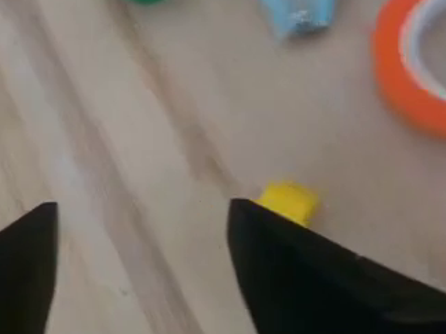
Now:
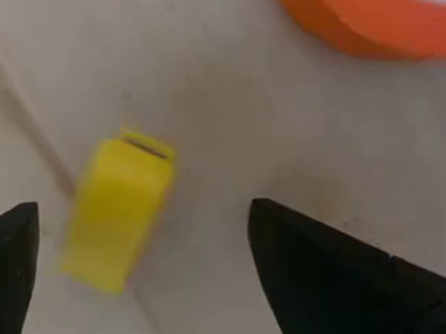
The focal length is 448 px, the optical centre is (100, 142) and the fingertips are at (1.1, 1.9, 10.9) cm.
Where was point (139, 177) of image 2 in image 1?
[293, 203]
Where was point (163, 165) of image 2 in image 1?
[308, 198]
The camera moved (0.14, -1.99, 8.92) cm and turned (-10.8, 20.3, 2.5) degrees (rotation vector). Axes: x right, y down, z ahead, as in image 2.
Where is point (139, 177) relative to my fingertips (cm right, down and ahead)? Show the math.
Match in image 1: (293, 203)
Lens distortion: small
With the camera's turn undone = (293, 203) rotated by (10.8, -20.3, -2.5) degrees = (123, 111)
Parallax in y = 111 − 177 = -66 px
Pixels from centre = 111 − 142 = -31 px
Depth = (focal length × move down − pixels from centre × move ahead) / parallax = (448 × (-1.99) − (-31) × 8.92) / (-66) = (-891.52 − (-276.52)) / (-66) = -615 / (-66) = 9.3 cm
Right of the camera = (x − centre x) × depth / focal length = (139 − 100) × 9.3 / 448 = 0.8 cm
Down from the camera = (y − centre y) × depth / focal length = (177 − 142) × 9.3 / 448 = 0.7 cm
From the fingertips = (right, down, depth) − fingertips = (0.8, 0.7, 9.3) − (1.1, 1.9, 10.9) = (-0.3, -1.2, -1.6) cm
Between the fingers? maybe
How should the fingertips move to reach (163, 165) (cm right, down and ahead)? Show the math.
Match in image 1: (308, 198)
Lens distortion: small
With the camera's turn undone = (308, 198) rotated by (10.8, -20.3, -2.5) degrees = (136, 106)
Parallax in y = 106 − 165 = -59 px
Pixels from centre = 106 − 142 = -36 px
Depth = (focal length × move down − pixels from centre × move ahead) / parallax = (448 × (-1.99) − (-36) × 8.92) / (-59) = (-891.52 − (-321.12)) / (-59) = -570.4 / (-59) = 9.7 cm
Right of the camera = (x − centre x) × depth / focal length = (163 − 100) × 9.7 / 448 = 1.4 cm
Down from the camera = (y − centre y) × depth / focal length = (165 − 142) × 9.7 / 448 = 0.5 cm
From the fingertips = (right, down, depth) − fingertips = (1.4, 0.5, 9.7) − (1.1, 1.9, 10.9) = (0.3, -1.4, -1.2) cm
Between the fingers? maybe
